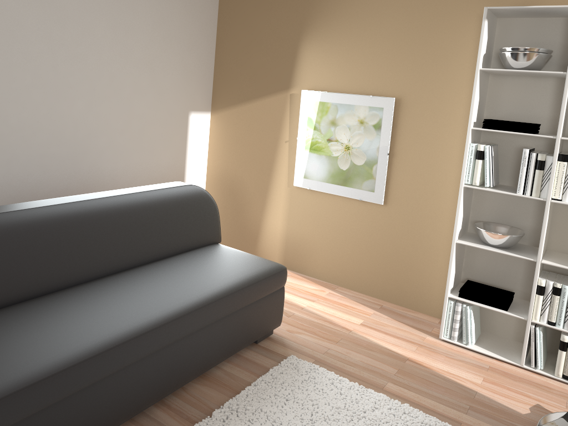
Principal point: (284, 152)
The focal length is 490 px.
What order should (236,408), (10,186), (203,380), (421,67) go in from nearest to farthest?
(236,408) → (203,380) → (10,186) → (421,67)

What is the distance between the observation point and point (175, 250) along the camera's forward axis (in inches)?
118

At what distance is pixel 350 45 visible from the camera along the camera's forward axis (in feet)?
12.6

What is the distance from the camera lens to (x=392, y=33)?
3.63m

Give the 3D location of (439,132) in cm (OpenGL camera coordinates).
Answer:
(111, 15, -348)

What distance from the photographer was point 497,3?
3228 millimetres

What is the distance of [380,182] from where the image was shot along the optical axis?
12.2 feet

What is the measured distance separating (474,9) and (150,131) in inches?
104

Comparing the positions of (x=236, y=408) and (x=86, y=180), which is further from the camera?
(x=86, y=180)

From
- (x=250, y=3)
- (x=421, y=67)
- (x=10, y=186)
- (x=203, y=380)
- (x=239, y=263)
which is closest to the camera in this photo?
(x=203, y=380)

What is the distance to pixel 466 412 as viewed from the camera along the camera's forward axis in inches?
97.7

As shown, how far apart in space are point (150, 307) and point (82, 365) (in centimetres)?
47

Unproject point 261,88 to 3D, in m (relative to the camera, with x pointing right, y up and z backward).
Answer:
(-0.20, 0.57, -4.33)

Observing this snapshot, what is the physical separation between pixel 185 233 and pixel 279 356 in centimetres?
94

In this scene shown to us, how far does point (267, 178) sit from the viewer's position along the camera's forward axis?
4340 millimetres

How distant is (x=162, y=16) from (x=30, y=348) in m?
2.85

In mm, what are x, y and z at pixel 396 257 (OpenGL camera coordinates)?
(854, -794, -3710)

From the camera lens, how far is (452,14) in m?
3.39

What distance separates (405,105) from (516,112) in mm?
757

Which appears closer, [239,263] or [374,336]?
[239,263]

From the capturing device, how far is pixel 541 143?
3121 mm

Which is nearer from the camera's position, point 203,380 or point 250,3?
point 203,380

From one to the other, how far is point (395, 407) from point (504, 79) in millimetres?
2127
